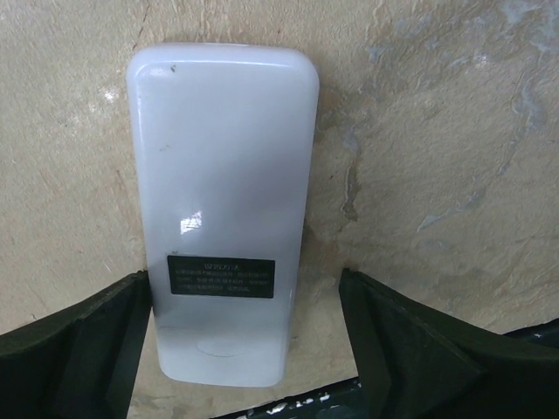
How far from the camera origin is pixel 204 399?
0.189 metres

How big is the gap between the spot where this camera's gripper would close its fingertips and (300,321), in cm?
3.4

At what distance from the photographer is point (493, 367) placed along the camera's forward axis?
7.2cm

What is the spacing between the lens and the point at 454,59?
117mm

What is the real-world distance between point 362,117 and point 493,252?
76mm

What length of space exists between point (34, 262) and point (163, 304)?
6.2 cm

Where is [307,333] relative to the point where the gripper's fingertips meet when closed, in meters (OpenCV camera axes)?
(0.025, 0.026, 0.020)

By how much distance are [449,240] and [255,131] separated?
8.7cm

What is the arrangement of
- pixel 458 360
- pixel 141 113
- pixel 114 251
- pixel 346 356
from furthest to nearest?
pixel 346 356
pixel 114 251
pixel 141 113
pixel 458 360

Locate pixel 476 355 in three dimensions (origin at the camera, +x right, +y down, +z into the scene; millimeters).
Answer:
(39, 29, 77)

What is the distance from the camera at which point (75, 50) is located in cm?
11.3

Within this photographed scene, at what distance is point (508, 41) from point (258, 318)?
11.8 cm

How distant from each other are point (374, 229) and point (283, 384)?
9.4 centimetres

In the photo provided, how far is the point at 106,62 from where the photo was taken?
0.375 feet

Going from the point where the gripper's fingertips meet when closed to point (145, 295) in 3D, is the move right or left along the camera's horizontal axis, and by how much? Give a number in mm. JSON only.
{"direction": "left", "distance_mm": 39}

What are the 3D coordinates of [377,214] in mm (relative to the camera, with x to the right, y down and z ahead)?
(35, 2, 140)

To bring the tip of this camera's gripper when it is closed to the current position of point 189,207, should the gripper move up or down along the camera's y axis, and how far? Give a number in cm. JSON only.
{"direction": "up", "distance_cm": 2.9}

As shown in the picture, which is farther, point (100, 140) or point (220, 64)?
point (100, 140)

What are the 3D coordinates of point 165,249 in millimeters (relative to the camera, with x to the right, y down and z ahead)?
(-39, 13, 125)

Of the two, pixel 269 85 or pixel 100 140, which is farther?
pixel 100 140

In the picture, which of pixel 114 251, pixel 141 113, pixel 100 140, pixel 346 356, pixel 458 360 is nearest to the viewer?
pixel 458 360

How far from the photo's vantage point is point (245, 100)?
104mm

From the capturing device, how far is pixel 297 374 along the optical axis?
7.11 inches

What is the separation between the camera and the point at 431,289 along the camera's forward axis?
0.515 ft

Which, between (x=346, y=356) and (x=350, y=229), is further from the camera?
(x=346, y=356)

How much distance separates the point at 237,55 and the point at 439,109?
0.218 ft

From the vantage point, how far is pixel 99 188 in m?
0.134
